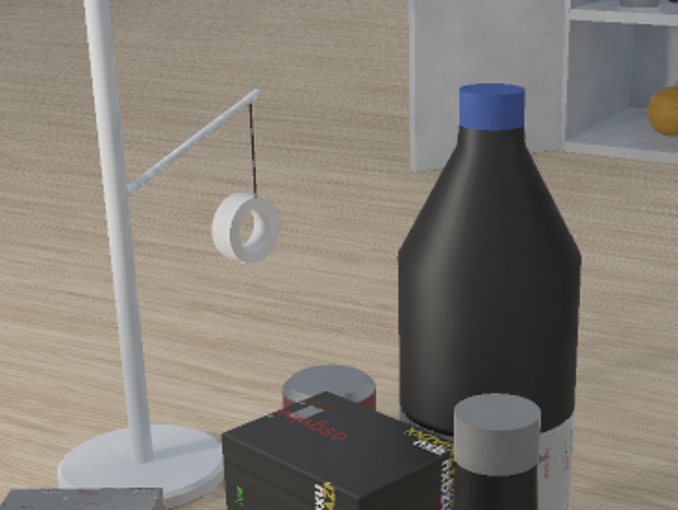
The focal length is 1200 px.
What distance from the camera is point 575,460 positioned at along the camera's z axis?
33.80 inches

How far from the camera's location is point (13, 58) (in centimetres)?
279.6

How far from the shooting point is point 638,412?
3.060 feet

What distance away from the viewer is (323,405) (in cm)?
58.1

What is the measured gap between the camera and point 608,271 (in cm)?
127.0
